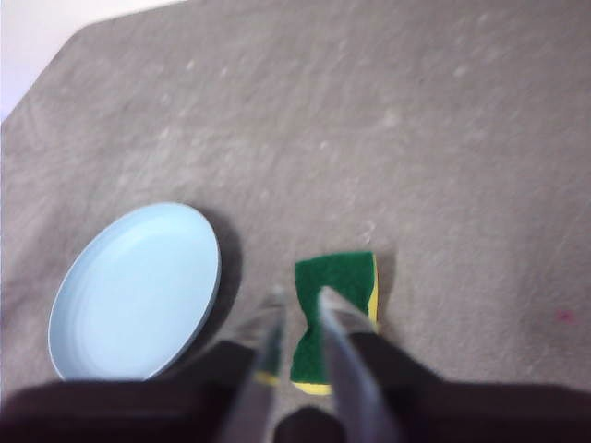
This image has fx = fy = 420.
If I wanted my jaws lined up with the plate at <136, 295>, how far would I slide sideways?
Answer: left by 17.2 centimeters
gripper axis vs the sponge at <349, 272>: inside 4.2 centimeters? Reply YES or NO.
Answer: NO
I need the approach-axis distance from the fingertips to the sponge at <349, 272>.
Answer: 17.1 centimeters
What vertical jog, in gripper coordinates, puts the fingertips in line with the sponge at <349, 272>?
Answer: down by 8.2 centimeters
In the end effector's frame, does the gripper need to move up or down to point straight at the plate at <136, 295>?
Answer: down
